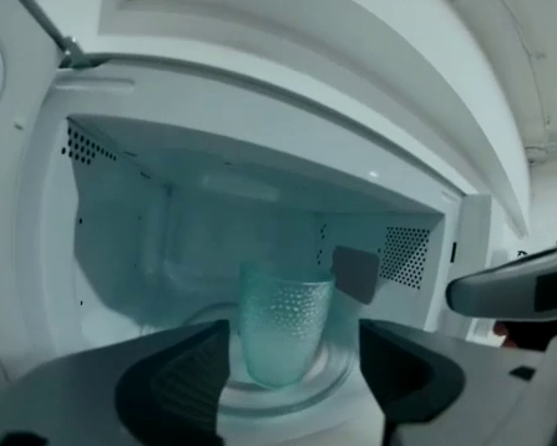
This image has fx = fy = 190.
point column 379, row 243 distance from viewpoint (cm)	21
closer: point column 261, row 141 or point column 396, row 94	point column 261, row 141
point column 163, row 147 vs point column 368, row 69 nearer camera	point column 163, row 147
